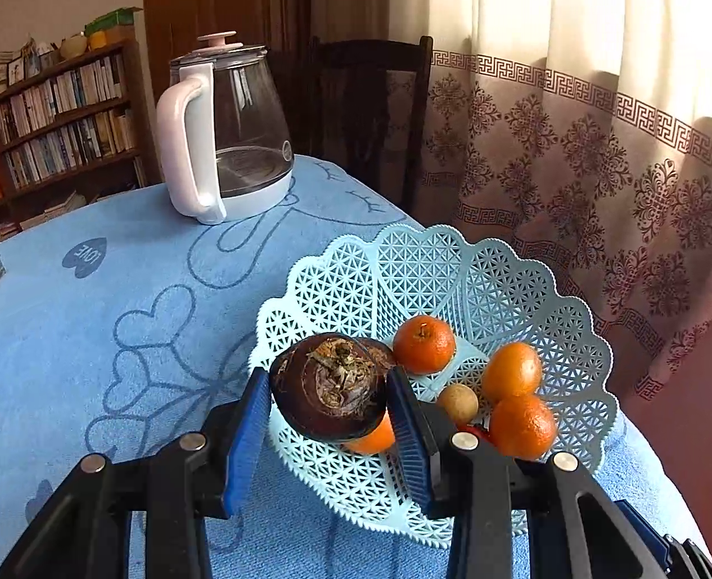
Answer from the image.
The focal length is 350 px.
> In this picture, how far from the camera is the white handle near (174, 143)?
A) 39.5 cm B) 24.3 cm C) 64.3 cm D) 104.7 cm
B
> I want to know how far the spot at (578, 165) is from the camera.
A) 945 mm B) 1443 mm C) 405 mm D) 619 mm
D
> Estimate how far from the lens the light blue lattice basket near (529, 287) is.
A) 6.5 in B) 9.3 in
B
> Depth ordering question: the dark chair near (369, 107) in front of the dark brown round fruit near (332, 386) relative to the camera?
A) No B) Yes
A
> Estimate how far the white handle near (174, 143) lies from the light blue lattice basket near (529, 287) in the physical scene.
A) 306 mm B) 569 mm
A
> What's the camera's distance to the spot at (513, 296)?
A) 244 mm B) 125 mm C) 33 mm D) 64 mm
A
